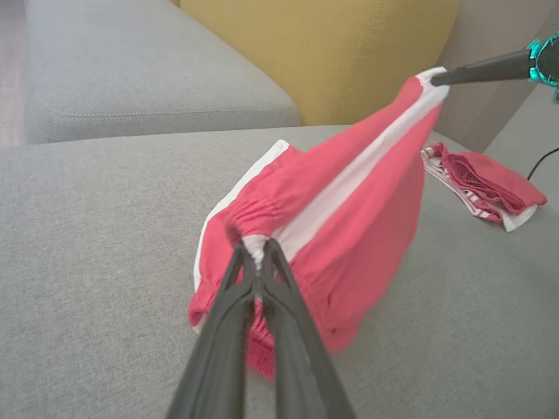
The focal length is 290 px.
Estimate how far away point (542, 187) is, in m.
0.787
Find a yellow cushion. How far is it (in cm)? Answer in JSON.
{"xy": [326, 52], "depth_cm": 63.9}
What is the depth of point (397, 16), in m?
0.554
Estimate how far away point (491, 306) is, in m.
0.293
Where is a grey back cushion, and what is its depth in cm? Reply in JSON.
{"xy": [147, 76], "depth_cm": 54.8}
